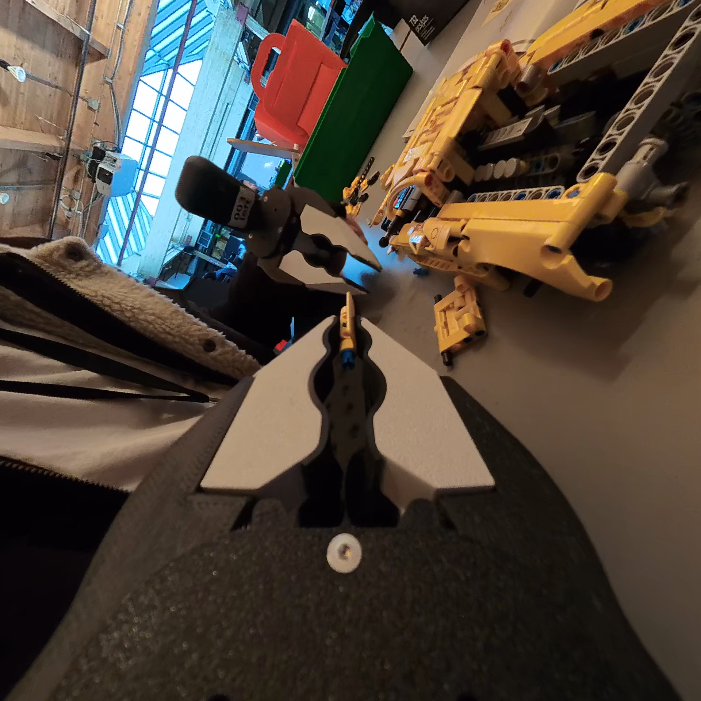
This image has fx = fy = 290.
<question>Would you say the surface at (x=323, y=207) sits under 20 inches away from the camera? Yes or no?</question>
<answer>yes</answer>
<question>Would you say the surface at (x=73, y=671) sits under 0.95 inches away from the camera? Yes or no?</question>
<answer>no</answer>
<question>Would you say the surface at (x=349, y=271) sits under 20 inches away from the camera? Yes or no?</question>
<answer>yes</answer>
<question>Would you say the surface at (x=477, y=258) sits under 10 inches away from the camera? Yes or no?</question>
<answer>yes</answer>
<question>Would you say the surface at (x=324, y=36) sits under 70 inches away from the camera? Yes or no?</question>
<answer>no</answer>
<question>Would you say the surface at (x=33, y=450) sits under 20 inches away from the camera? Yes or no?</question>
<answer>yes</answer>
